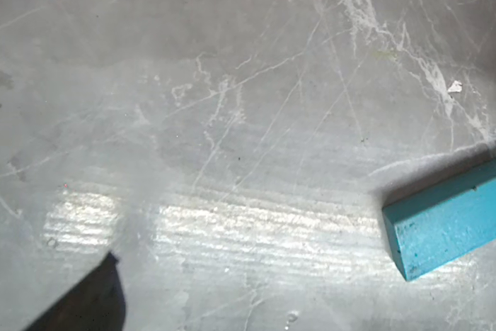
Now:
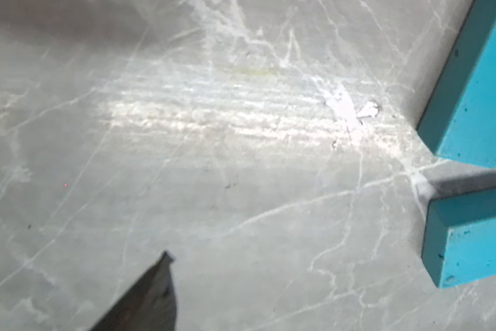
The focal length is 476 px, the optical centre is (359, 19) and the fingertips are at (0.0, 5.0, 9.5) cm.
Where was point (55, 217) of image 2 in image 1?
[255, 153]
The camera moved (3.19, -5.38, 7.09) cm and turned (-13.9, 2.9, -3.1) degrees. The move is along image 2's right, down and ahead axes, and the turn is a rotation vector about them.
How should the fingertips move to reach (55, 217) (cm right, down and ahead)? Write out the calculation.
Match in image 1: (255, 153)
Lens distortion: small
Without the rotation = (255, 153) rotated by (13.9, -2.9, 3.1) degrees = (230, 29)
Parallax in y = 29 − 217 = -188 px
Pixels from centre = 29 − 19 = 10 px
Depth = (focal length × move down − pixels from centre × move ahead) ÷ parallax = (476 × (-5.38) − 10 × 7.09) ÷ (-188) = (-2560.88 − 70.9) ÷ (-188) = -2631.78 ÷ (-188) = 14.0 cm
Right of the camera ≈ -8.9 cm
Down from the camera ≈ 5.4 cm
Offset = (right, down, depth) − fingertips = (-8.9, 5.4, 14.0) − (0.0, 5.0, 9.5) = (-8.9, 0.4, 4.5) cm
Between the fingers? no
